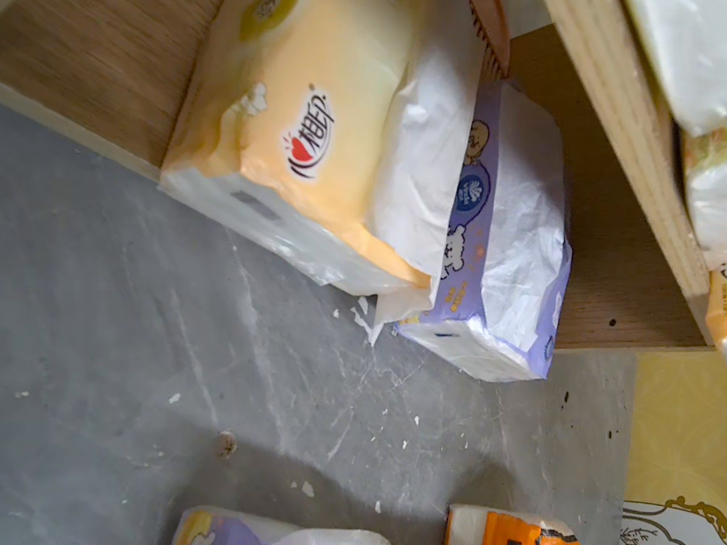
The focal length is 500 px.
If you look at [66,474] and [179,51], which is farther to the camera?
[179,51]

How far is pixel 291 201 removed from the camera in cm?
17.2

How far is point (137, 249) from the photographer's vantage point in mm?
203

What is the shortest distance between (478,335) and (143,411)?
5.55 inches

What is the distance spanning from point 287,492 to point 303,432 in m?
0.03

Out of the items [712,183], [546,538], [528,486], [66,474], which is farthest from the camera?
[528,486]

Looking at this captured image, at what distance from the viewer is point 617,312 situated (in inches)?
12.01

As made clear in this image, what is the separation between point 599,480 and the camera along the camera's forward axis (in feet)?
1.89

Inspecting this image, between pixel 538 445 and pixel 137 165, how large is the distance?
395mm

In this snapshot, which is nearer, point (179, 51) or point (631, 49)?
point (631, 49)

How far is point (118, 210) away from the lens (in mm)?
200

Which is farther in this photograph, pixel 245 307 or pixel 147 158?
pixel 245 307

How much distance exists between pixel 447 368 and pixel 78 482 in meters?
0.22

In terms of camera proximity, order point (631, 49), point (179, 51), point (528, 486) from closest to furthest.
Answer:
point (631, 49) < point (179, 51) < point (528, 486)

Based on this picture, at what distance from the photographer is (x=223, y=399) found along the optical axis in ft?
0.72

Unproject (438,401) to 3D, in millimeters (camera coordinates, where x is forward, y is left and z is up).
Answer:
(332, -52, -82)

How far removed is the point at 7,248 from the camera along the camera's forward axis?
0.576 feet

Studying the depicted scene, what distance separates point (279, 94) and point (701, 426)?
822 mm

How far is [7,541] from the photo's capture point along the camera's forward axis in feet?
0.54

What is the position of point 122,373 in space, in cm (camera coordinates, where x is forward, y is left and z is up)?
(19.3, 8.2, -3.4)

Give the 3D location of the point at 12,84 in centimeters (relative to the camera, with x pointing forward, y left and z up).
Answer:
(16.4, 9.2, 4.6)

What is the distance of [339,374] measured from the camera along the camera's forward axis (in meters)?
0.27

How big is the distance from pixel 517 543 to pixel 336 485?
0.12 metres
